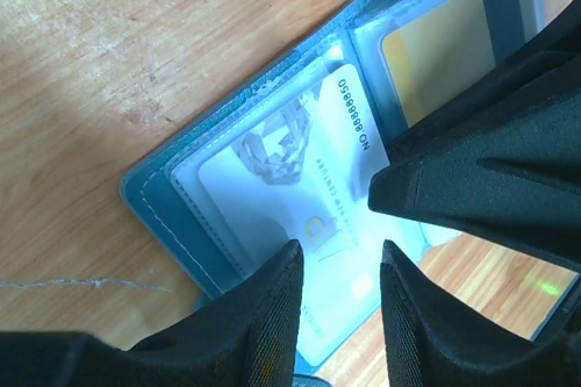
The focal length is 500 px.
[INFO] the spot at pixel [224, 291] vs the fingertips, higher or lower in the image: lower
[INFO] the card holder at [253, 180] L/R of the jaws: left
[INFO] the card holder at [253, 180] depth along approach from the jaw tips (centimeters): 0.5
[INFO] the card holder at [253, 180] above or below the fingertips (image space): above
